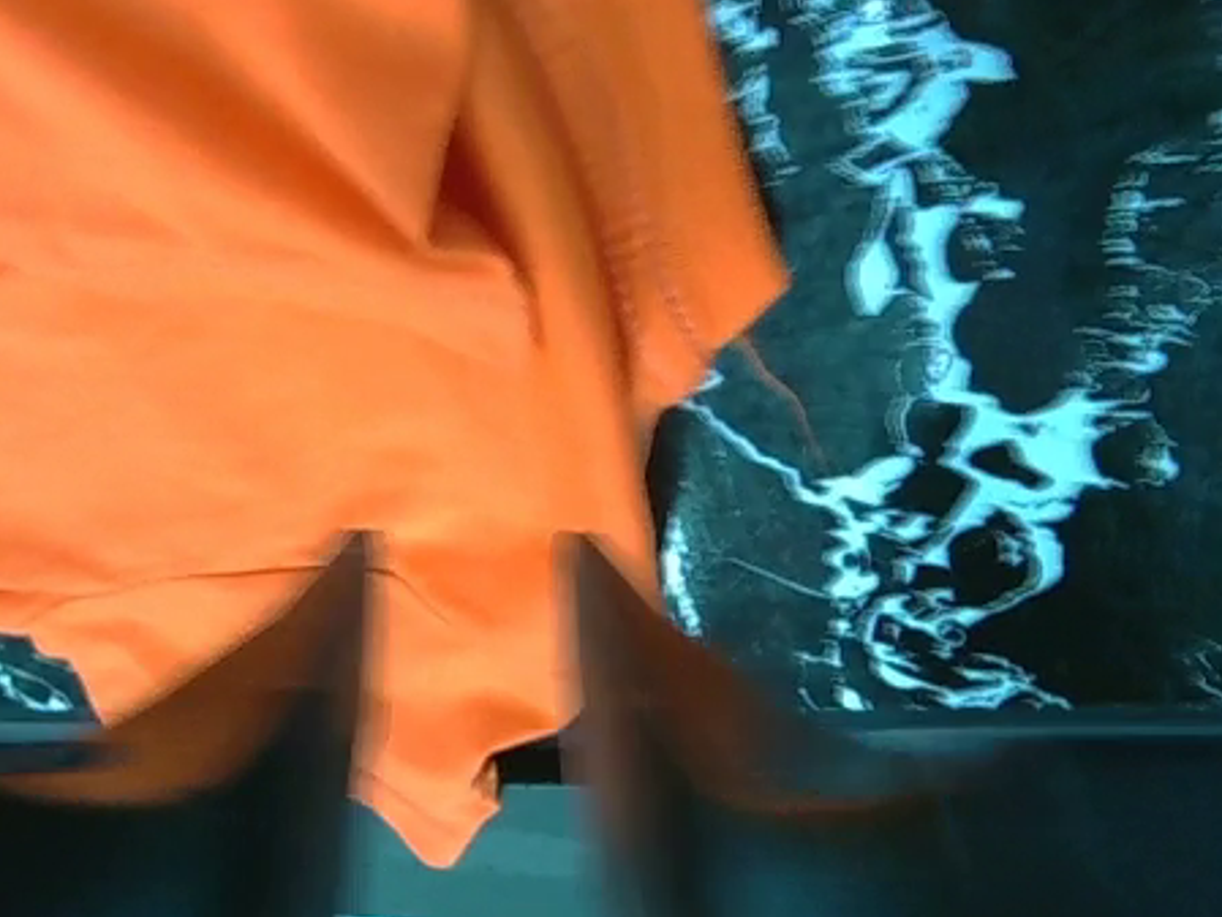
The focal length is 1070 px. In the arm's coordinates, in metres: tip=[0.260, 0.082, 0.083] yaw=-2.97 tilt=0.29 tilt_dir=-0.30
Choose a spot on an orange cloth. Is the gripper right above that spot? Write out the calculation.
Orange cloth: pixel (159, 170)
Where the gripper would land: (549, 321)
Offset right in the image ≈ -0.069 m
Offset up in the image ≈ 0.022 m
Image right, in the arm's axes = (cos(yaw), sin(yaw)) = (cos(-2.97), sin(-2.97)) = (-0.985, -0.171)
Image up, in the arm's axes = (-sin(yaw), cos(yaw)) = (0.171, -0.985)
Move = offset right × image right + offset up × image up = -0.069 × (-0.985, -0.171) + 0.022 × (0.171, -0.985) = (0.072, -0.010) m
Goal = tip + move = (0.260, 0.082) + (0.072, -0.010) = (0.332, 0.072) m
Length of the move = √(0.072² + (-0.010)²) = 0.073 m
Lined up (within 0.02 m)? 0.073 ≥ 0.02, so no
